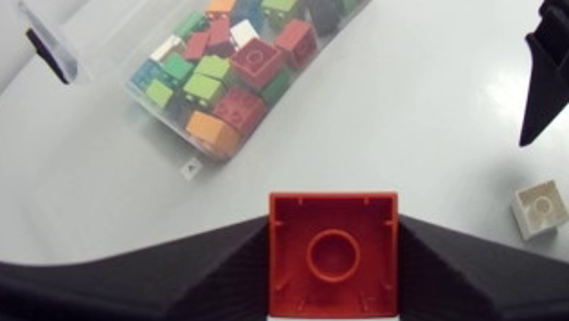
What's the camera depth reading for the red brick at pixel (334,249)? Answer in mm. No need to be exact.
106
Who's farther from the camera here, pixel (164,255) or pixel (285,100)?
pixel (285,100)
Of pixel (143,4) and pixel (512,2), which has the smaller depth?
pixel (143,4)
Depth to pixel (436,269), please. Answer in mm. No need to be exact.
71
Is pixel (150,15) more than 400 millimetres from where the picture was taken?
No.
